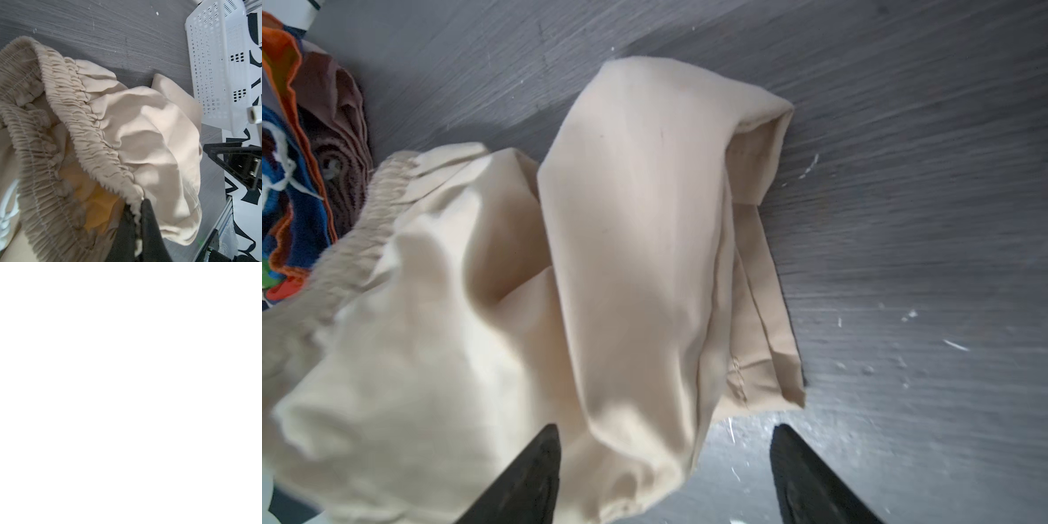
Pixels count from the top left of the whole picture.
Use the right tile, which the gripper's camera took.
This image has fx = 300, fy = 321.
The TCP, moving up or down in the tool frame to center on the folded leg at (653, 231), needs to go 0.05 m up.
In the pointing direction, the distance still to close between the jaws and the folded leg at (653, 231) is 0.05 m.
